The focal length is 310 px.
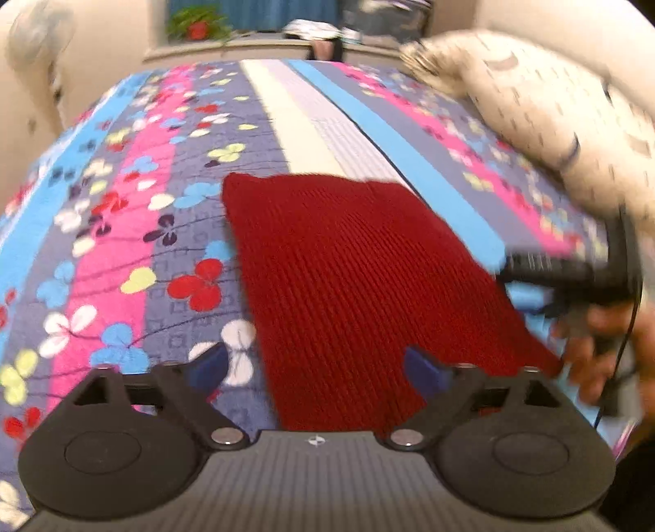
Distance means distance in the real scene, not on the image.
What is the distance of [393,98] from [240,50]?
120.1 centimetres

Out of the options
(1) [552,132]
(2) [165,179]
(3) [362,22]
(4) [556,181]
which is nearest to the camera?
(2) [165,179]

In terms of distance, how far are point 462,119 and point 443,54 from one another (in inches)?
17.52

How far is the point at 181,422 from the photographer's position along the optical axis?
6.5 cm

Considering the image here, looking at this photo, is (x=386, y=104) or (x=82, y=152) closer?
(x=82, y=152)

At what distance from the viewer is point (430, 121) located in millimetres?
808

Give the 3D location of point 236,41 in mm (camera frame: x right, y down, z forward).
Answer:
(-516, -1444, 1435)

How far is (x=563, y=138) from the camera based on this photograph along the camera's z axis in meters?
0.585

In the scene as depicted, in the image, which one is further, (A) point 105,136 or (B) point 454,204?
(A) point 105,136

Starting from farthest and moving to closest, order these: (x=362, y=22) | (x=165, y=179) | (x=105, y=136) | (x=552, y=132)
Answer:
(x=362, y=22) > (x=552, y=132) > (x=105, y=136) > (x=165, y=179)

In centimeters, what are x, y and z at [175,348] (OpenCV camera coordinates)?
(-13.7, 7.1, 26.1)

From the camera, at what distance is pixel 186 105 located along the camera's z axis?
0.684 meters

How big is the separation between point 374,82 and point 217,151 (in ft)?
2.943

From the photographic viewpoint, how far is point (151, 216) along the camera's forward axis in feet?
1.250

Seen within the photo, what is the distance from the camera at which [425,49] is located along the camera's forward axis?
111.6cm

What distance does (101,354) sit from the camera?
0.240 meters

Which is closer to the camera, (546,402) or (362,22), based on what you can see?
(546,402)

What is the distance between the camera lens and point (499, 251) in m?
0.417

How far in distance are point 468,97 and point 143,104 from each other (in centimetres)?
129.2

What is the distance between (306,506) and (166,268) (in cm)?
33.6

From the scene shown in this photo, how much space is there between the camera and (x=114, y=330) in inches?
10.27

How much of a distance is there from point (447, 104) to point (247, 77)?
788 millimetres

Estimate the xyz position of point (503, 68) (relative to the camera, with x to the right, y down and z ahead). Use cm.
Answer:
(67.6, -75.4, 77.2)
